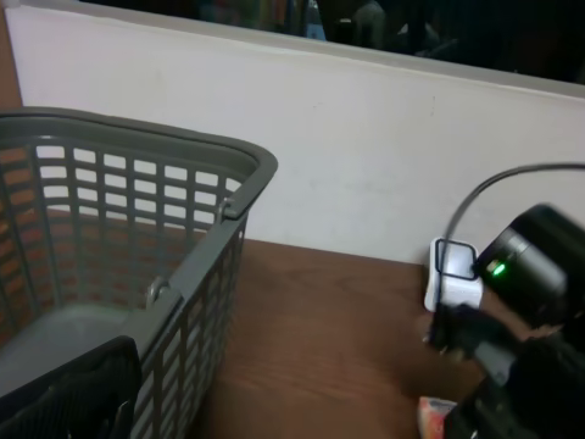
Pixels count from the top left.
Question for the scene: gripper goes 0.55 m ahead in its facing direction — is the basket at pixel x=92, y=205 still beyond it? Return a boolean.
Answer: false
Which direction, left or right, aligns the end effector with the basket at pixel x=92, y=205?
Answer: left
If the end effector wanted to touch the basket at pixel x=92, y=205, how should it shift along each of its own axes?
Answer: left: 0.268 m; down: 0.112 m; forward: 0.340 m
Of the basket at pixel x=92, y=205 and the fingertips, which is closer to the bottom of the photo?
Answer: the fingertips
